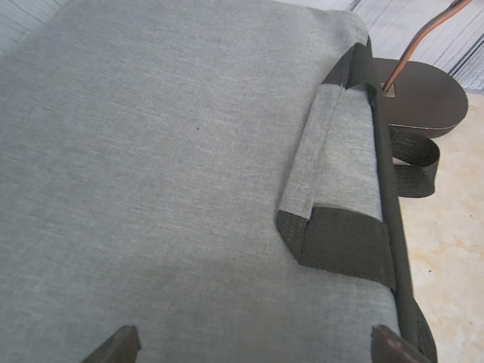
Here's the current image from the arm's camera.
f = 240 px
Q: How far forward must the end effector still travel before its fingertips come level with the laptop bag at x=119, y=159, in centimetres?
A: 8.5 centimetres
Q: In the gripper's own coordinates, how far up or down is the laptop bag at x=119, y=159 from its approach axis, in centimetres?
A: 3.8 centimetres up
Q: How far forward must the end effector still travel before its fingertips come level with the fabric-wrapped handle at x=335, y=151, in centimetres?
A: 9.5 centimetres
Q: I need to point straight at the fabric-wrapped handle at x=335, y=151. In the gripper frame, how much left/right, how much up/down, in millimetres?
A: 63 millimetres to the right; 40 millimetres up
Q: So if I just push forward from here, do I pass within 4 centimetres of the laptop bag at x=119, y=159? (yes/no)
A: no
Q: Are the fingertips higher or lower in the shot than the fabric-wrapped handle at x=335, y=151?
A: lower
